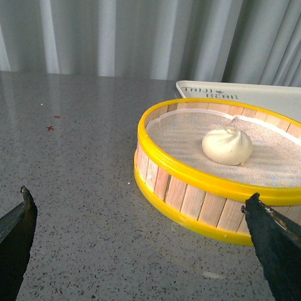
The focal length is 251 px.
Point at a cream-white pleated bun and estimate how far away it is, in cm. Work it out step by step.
Location: (227, 146)
Edge pixels: (227, 127), (227, 165)
Size in the image = 165 − 127 = 38 px
Actual size ≈ 4.7 cm
Depth = focal length × actual size / size in the image = 251 × 4.7 / 38 = 31.0 cm
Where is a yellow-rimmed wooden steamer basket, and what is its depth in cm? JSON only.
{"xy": [185, 194], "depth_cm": 23.7}
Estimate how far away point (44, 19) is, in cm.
63.8
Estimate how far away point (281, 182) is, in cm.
27.8
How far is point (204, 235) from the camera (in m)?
0.24
